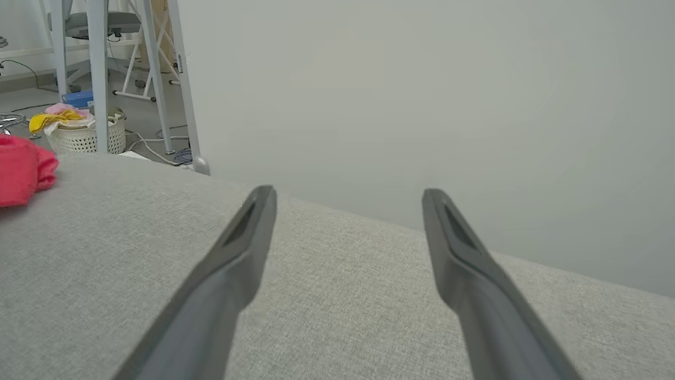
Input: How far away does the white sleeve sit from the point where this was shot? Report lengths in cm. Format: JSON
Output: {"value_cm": null}
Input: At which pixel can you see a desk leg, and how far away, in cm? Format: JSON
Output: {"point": [97, 30], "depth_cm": 100.8}
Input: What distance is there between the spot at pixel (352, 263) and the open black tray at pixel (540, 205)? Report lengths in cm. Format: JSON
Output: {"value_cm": null}
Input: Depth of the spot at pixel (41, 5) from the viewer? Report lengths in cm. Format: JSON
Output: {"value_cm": 246.6}
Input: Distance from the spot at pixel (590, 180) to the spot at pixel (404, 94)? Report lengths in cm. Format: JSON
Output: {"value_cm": 25.6}
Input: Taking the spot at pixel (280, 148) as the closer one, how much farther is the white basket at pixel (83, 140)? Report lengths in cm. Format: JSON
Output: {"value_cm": 63.7}
